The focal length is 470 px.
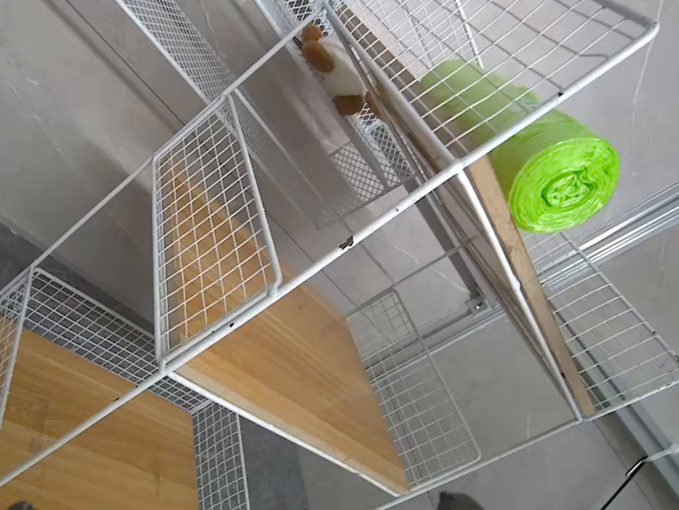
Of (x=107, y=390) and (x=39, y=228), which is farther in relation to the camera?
(x=39, y=228)

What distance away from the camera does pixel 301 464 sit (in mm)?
841

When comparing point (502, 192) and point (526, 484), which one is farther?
point (526, 484)

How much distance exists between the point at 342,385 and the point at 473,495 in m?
0.435

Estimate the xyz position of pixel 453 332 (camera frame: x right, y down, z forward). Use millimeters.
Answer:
(188, 127, 889)

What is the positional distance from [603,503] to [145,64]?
0.743 metres

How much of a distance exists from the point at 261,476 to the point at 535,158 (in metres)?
0.632

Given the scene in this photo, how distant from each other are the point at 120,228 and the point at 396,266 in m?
0.427

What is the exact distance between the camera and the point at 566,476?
28.15 inches

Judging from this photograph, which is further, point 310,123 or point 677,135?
point 677,135

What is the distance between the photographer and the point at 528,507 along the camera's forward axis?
714mm

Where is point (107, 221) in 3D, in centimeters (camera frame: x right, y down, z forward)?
(-29.6, -4.1, 55.6)

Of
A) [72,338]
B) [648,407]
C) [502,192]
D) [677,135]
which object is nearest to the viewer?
[502,192]

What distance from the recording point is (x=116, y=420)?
18.86 inches

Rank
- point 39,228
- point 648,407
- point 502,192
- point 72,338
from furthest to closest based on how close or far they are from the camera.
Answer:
point 648,407
point 39,228
point 72,338
point 502,192

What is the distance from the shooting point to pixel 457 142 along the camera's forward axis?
0.709ft

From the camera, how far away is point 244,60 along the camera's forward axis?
49.9cm

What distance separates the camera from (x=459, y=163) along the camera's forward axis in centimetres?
20.3

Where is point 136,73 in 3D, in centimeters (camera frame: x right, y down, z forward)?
(-21.3, -17.8, 46.7)

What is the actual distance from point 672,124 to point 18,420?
85.1cm

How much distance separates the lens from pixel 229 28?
0.473 m

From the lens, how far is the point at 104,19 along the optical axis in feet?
1.397

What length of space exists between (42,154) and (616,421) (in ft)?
2.597
